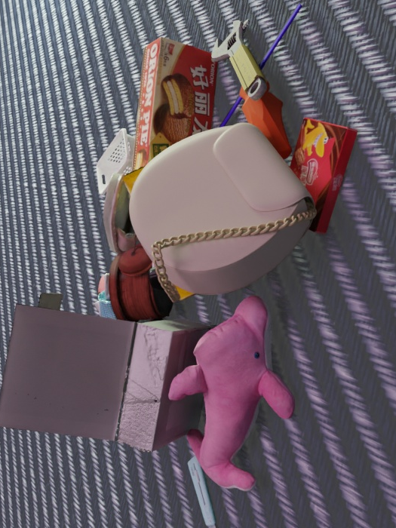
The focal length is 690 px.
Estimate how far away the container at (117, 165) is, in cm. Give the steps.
Edges: (134, 137), (97, 189)
True size across the line of sight ≈ 12.4 cm
Apparent size = √((134 - 97)² + (189 - 137)²) = 64 px
Depth = focal length · true size / apparent size = 690 · 12.4 / 64 = 133.7 cm
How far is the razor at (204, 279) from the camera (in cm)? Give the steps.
Edges: (171, 280), (248, 276)
True size across the line of sight ≈ 11.1 cm
Apparent size = √((248 - 171)² + (280 - 276)²) = 77 px
Depth = focal length · true size / apparent size = 690 · 11.1 / 77 = 99.5 cm
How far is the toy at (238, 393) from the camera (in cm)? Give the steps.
Edges: (207, 331), (253, 488)
True size across the line of sight ≈ 21.5 cm
Apparent size = √((253 - 207)² + (488 - 331)²) = 164 px
Depth = focal length · true size / apparent size = 690 · 21.5 / 164 = 90.5 cm
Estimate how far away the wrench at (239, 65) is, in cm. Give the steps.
Edges: (233, 21), (259, 99)
True size across the line of sight ≈ 11.9 cm
Apparent size = √((259 - 233)² + (99 - 21)²) = 82 px
Depth = focal length · true size / apparent size = 690 · 11.9 / 82 = 100.1 cm
